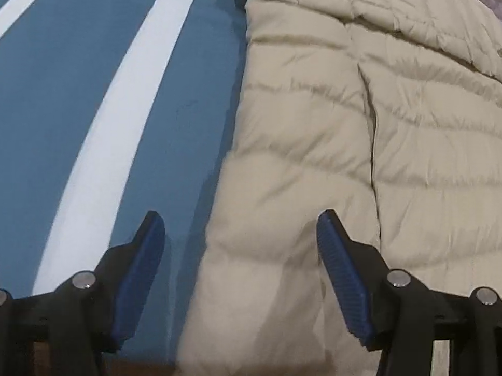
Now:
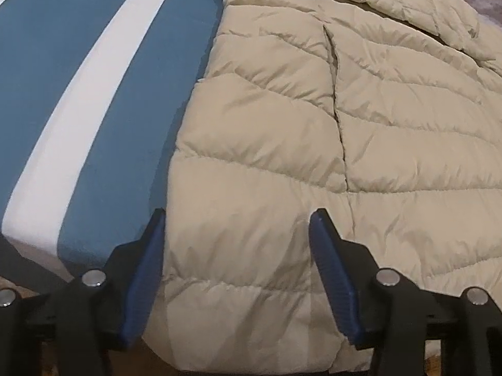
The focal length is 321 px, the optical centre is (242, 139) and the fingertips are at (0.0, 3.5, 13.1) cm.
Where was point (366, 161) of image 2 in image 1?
[402, 237]
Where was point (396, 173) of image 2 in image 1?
[429, 246]
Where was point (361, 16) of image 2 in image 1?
[394, 48]
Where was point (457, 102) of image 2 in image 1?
[489, 145]
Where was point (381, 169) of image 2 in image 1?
[416, 244]
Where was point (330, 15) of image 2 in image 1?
[363, 51]
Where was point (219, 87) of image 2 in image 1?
[253, 169]
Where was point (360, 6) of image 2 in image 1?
[393, 35]
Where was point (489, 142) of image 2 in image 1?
out of view
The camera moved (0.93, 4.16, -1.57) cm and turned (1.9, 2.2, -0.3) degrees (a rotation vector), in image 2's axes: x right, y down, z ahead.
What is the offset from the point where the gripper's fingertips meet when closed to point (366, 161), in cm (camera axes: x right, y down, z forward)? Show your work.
In image 1: (402, 237)
Lens distortion: too large to triangulate
Depth by eye ≈ 15.4 cm
Right of the camera ≈ 6.3 cm
Down from the camera ≈ 1.1 cm
From the fingertips = (right, down, depth) − fingertips = (6.3, 1.1, 15.4) − (0.0, 3.5, 13.1) = (6.3, -2.4, 2.3) cm
Between the fingers? no
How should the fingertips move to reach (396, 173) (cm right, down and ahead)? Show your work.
In image 1: (429, 246)
Lens distortion: too large to triangulate
Depth by eye ≈ 15.3 cm
Right of the camera ≈ 8.1 cm
Down from the camera ≈ 1.8 cm
From the fingertips = (right, down, depth) − fingertips = (8.1, 1.8, 15.3) − (0.0, 3.5, 13.1) = (8.1, -1.7, 2.2) cm
Between the fingers? no
